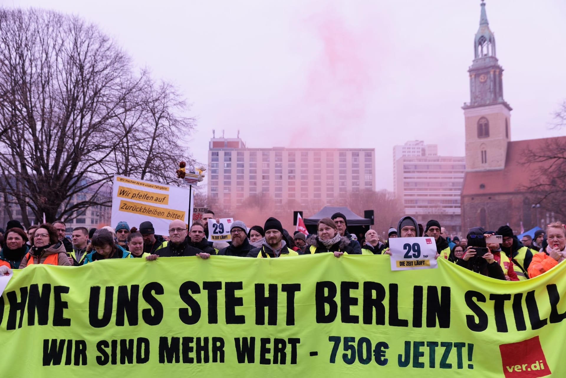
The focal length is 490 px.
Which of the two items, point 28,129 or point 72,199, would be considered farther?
point 72,199

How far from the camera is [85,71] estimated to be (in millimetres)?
25172

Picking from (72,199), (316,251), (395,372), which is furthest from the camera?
(72,199)

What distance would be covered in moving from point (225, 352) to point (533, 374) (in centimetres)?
304

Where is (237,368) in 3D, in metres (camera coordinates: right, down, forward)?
(-0.45, 1.79, 4.91)

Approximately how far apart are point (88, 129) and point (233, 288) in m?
20.8

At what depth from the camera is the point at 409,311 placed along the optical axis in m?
5.10

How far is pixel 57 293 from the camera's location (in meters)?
5.22

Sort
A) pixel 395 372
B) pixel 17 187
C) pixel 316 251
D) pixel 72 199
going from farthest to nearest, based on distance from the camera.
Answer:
pixel 72 199 → pixel 17 187 → pixel 316 251 → pixel 395 372

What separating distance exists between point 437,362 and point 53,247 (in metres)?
4.51

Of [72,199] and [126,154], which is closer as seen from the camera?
[126,154]

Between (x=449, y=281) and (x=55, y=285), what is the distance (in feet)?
13.7

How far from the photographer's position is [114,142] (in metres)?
24.4

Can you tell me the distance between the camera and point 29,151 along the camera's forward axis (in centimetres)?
2341

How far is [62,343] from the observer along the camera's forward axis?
16.5ft

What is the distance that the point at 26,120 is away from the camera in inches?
778

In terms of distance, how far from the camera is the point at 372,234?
345 inches

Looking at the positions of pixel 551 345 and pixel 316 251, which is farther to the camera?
pixel 316 251

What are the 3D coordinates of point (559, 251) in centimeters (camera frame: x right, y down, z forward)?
(317, 71, 562)

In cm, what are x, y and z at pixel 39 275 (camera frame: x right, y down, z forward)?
(-262, 93, 527)

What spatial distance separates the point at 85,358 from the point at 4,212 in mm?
27092

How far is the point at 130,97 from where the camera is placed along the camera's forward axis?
2534 cm

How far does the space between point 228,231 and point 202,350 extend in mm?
3736
